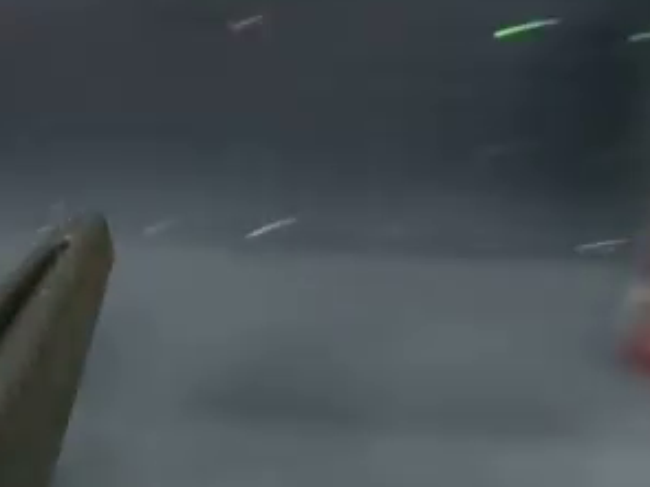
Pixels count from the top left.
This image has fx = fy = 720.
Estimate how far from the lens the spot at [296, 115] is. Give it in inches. That's 18.8 in.
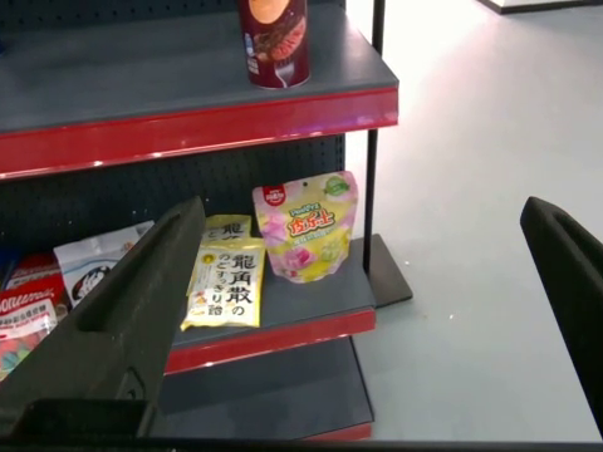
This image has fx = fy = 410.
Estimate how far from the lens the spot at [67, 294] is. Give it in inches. That's 29.6 in.
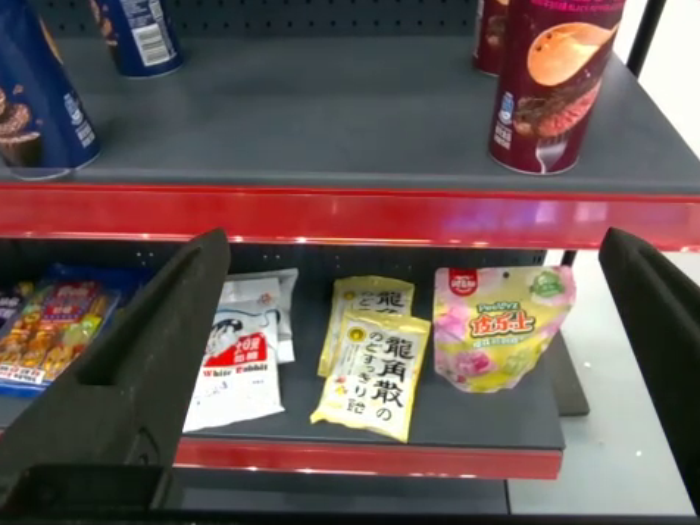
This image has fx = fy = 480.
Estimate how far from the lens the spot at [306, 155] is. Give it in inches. That's 14.5 in.
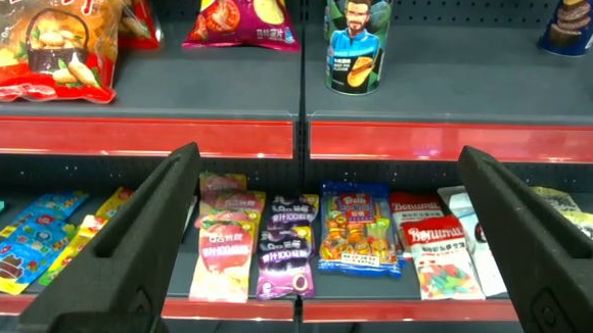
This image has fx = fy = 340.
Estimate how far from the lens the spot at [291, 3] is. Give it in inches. That's 21.7 in.
